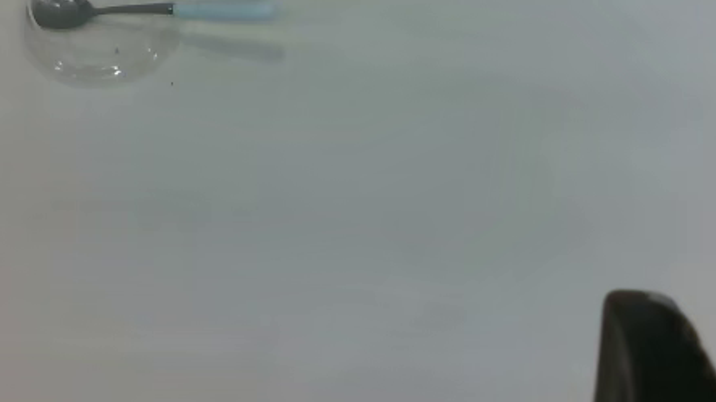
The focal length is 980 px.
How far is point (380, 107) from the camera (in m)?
0.539
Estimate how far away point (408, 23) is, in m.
0.569
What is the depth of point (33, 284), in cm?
48.0
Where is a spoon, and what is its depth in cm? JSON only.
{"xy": [57, 10], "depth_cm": 55.7}
